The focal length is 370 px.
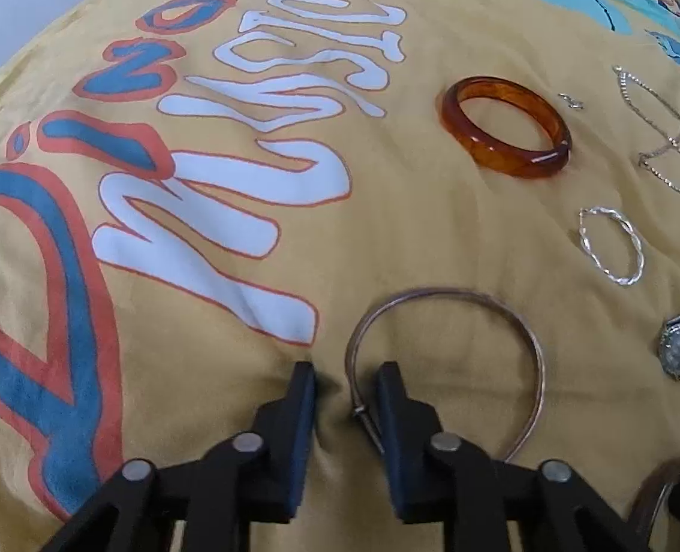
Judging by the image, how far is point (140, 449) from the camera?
0.093 metres

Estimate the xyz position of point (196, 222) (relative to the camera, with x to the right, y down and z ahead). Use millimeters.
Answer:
(-53, -20, 129)

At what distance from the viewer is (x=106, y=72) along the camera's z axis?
0.662 ft

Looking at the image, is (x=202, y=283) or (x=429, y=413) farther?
(x=202, y=283)

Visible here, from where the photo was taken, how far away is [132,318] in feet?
0.365

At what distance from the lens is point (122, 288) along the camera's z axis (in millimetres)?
116

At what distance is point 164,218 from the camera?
12.9 cm

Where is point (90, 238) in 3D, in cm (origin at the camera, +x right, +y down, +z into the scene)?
(-10.3, -1.6, 12.7)

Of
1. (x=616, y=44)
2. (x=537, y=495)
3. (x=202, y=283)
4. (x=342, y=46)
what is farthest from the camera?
(x=616, y=44)

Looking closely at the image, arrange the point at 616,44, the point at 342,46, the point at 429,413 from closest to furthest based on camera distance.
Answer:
the point at 429,413 < the point at 342,46 < the point at 616,44

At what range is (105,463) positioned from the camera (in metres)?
0.090

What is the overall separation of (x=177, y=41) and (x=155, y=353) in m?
0.232

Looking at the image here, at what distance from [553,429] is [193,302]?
0.126m

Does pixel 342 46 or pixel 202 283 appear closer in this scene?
pixel 202 283

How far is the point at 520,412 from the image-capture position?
0.103 m

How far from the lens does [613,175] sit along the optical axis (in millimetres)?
154

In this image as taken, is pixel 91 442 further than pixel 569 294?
No

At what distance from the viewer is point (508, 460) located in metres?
0.097

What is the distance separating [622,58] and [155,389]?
417 millimetres

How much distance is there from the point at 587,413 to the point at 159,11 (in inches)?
16.93

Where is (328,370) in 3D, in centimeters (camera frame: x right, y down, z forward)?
(-0.3, 2.8, 10.8)

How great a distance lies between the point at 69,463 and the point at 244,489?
0.078 metres

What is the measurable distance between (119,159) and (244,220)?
0.082 meters
